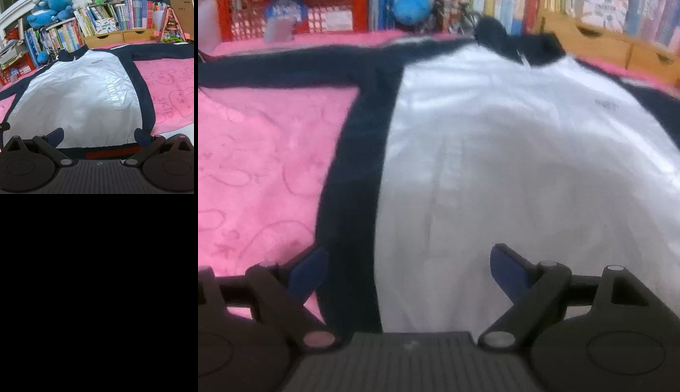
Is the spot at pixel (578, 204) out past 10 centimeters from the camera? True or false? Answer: True.
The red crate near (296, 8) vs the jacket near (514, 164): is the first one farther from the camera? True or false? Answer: True.
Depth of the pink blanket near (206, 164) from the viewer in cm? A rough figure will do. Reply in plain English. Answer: It's about 23 centimeters away.
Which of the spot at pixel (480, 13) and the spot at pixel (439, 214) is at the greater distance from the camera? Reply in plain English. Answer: The spot at pixel (480, 13) is more distant.
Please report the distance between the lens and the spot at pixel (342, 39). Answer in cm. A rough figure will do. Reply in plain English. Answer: Approximately 51 centimeters.
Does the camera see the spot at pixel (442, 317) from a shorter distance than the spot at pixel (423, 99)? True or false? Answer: True.
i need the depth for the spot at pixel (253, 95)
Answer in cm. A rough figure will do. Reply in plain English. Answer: The depth is 33 centimeters.
